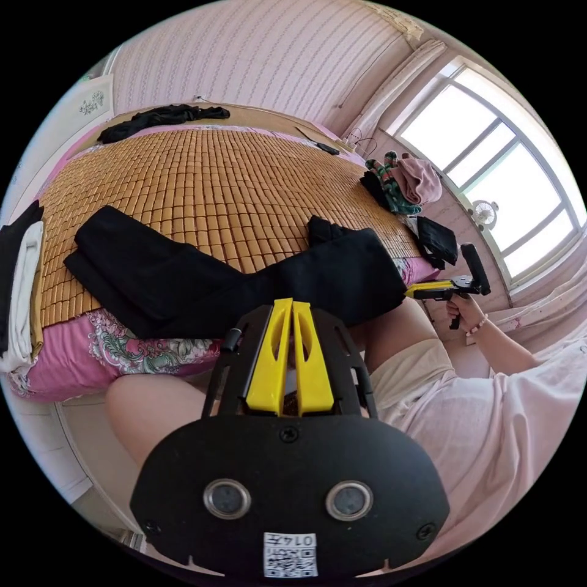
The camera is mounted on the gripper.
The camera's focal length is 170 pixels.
Seen from the camera, which is farther off, point (413, 165) or point (239, 221)?
point (413, 165)
What's the range from the camera to point (232, 205), in millimetres? A rough figure will do. Digits only.
364
depth of point (390, 387)
Answer in millimetres. A rough figure will do. Digits only.
270
From where this photo was taken, how far away is point (371, 198), in millimetres? A rough figure will do. Digits only.
751
How far does the camera sit from point (401, 213), in millimetres? A rough figure will do. Digits only.
791
Does point (417, 202) fall at a range of less than 300 mm from the camera?
no
